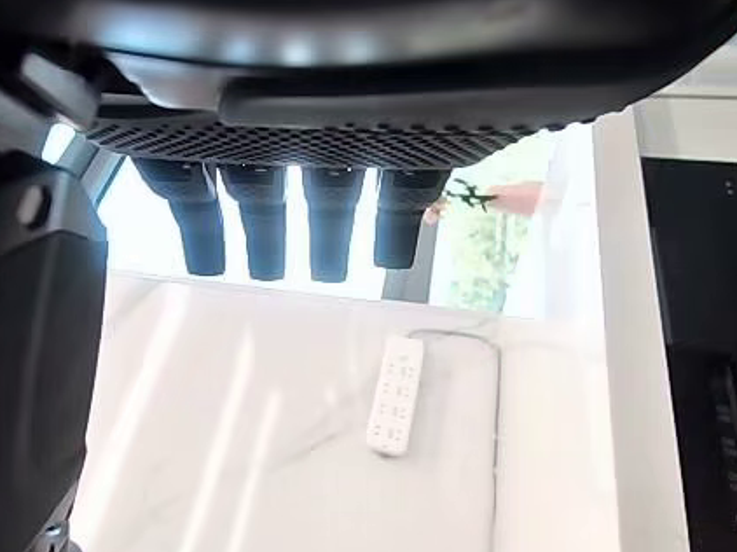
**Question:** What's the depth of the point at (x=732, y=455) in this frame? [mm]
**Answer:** 358 mm.

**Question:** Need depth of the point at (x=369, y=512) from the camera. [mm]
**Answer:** 796 mm.

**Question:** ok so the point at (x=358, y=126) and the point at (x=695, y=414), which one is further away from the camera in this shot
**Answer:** The point at (x=695, y=414).

